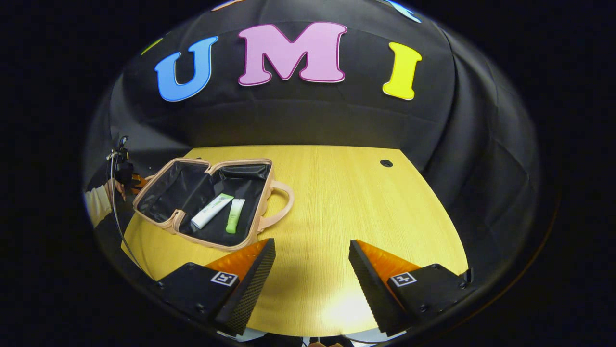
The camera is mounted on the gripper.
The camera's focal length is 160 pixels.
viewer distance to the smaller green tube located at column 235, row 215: 37 cm
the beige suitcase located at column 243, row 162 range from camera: 47 cm
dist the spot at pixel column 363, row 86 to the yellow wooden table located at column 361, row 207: 48 cm
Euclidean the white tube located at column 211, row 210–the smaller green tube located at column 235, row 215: 7 cm
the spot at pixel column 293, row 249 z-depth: 30 cm
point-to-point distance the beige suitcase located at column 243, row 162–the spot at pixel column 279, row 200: 19 cm
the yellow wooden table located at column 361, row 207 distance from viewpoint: 41 cm
